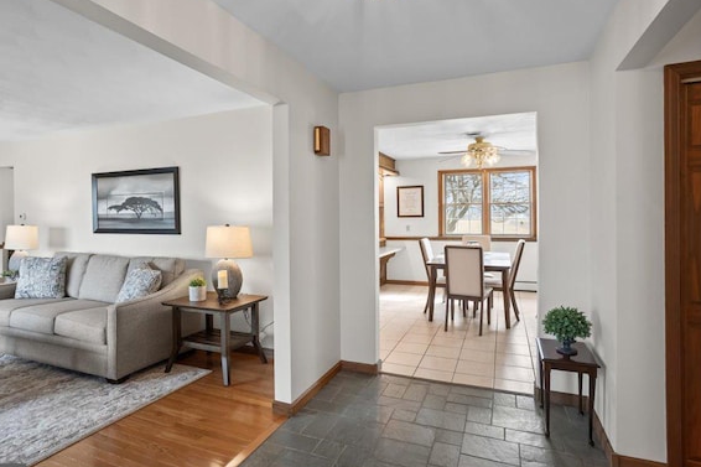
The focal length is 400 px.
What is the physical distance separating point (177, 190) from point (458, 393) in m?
3.40

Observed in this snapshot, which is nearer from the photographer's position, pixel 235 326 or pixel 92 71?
pixel 92 71

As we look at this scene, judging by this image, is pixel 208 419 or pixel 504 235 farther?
pixel 504 235

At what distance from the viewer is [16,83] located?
10.0 feet

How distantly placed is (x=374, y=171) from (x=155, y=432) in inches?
95.8

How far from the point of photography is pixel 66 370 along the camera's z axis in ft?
11.1

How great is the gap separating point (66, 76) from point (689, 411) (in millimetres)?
4437

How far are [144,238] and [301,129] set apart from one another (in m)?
2.76

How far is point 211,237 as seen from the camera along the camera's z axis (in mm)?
3550

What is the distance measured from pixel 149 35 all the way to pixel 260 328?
9.59ft

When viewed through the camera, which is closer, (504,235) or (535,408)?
(535,408)

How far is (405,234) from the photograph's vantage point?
7.92 meters

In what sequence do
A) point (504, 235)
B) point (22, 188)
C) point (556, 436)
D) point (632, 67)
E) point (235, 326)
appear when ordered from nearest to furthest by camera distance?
point (632, 67), point (556, 436), point (235, 326), point (22, 188), point (504, 235)

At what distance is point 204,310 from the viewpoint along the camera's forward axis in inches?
128

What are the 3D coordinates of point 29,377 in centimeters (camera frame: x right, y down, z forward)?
(-268, 119, 323)

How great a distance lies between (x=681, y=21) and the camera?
160cm

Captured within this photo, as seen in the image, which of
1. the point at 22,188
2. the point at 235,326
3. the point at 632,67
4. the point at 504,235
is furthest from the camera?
the point at 504,235

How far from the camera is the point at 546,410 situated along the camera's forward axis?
8.02 feet

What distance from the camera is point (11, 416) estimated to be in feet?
8.51

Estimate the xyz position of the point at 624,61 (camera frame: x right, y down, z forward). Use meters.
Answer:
(1.34, -0.84, 1.97)

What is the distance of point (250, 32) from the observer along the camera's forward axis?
226 cm

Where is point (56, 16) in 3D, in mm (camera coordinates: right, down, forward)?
(-1569, -1156, 2045)

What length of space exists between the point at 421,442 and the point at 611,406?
1052 millimetres
